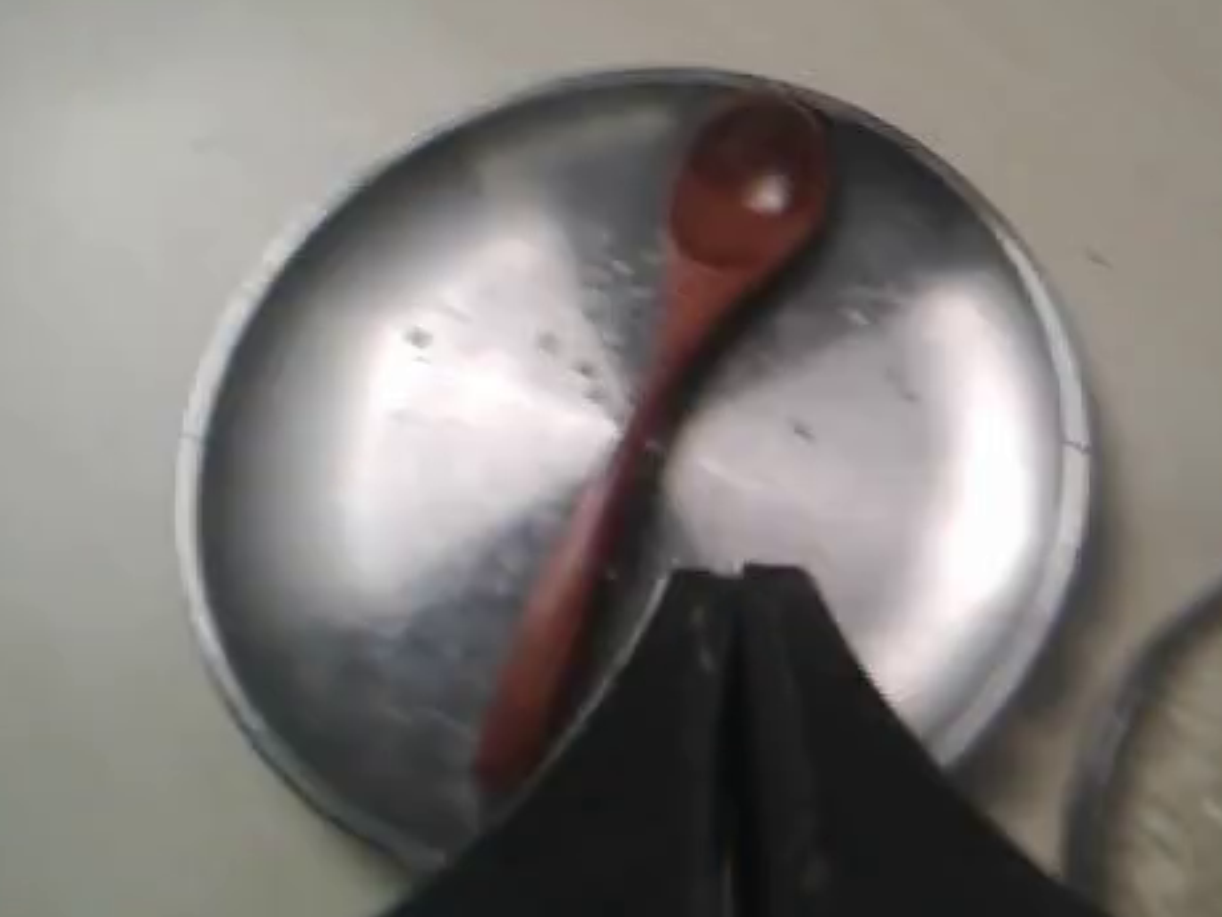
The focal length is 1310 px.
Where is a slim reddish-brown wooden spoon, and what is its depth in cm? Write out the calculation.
Location: (747, 205)
Endpoints: (516, 783), (790, 99)
Apparent size = sqrt((790 - 516)**2 + (783 - 99)**2) = 737 px
Physical size ~ 17.0 cm
Distance from the camera = focal length * physical size / apparent size = 1310 * 17.0 / 737 = 30.2 cm
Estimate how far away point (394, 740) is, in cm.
27.0
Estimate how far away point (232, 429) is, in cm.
29.8
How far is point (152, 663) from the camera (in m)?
0.29
